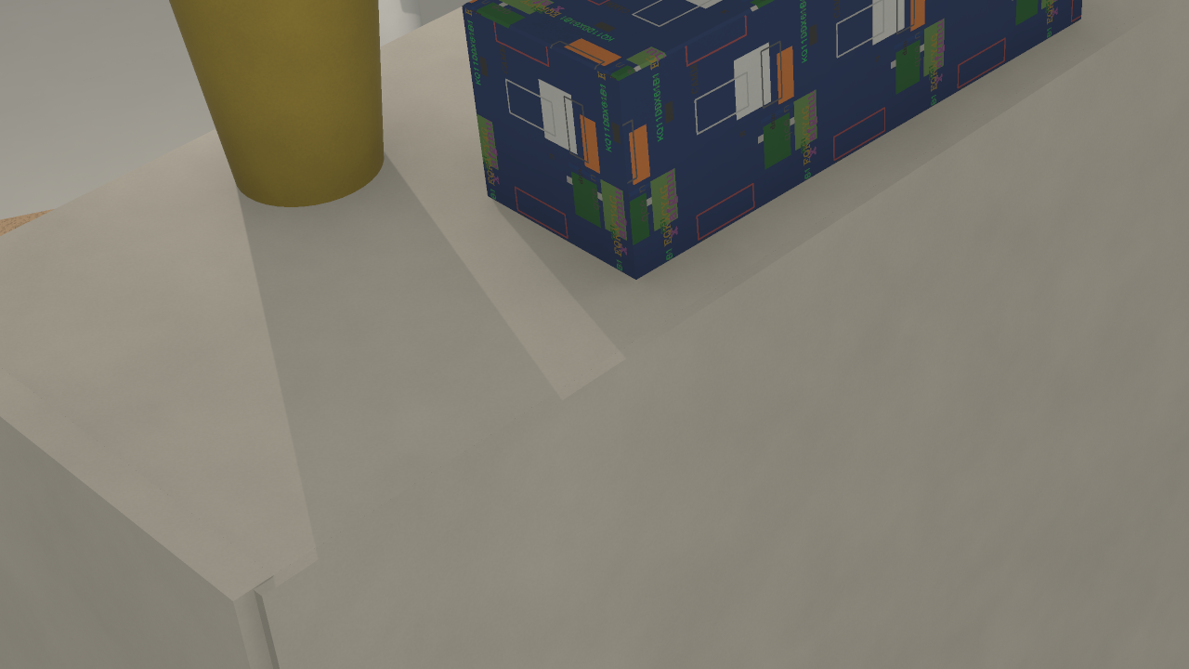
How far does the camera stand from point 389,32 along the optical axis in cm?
174.4

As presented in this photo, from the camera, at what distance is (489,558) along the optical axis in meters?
0.561

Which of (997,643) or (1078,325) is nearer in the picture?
(1078,325)

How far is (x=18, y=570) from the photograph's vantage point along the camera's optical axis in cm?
63.1

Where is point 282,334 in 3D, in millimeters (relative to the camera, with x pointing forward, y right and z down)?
(593, -90, 0)

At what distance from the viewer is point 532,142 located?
0.607 metres

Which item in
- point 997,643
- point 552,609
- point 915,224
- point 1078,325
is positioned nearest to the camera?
point 552,609

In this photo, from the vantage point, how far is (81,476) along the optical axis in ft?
1.795

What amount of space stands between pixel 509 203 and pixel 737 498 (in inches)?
4.53

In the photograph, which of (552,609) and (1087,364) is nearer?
(552,609)

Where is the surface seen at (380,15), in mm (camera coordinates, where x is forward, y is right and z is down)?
(1735, -181, -269)

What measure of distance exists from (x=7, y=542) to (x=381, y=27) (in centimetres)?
116.2

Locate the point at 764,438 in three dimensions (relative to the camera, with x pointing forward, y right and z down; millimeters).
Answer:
(634, 53, 32)

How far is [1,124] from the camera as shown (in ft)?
5.951

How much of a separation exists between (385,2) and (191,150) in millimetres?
1069

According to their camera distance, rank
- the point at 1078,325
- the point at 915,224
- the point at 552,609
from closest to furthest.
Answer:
the point at 552,609, the point at 915,224, the point at 1078,325

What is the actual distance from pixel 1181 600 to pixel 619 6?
1.545 feet

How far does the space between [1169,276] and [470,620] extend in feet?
1.158

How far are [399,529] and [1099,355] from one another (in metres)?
0.343

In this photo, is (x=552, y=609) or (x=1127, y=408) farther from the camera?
(x=1127, y=408)

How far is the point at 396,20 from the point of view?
173.9 cm

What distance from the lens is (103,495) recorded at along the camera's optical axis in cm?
54.0

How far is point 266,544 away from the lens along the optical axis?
0.519 m
